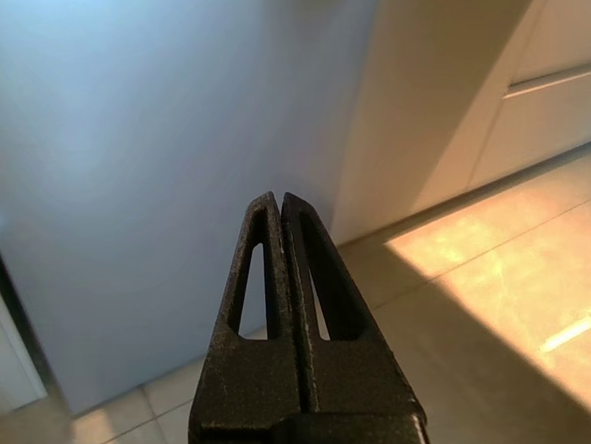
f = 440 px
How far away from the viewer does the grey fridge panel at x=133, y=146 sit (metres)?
About 0.556 metres
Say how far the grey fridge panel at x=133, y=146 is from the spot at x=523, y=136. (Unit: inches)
About 49.5 inches
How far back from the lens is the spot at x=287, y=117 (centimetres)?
About 69.1 centimetres
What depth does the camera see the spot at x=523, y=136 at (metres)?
About 1.414 metres
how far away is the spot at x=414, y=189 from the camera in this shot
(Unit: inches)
About 48.0 inches
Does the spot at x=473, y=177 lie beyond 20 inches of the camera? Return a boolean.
True
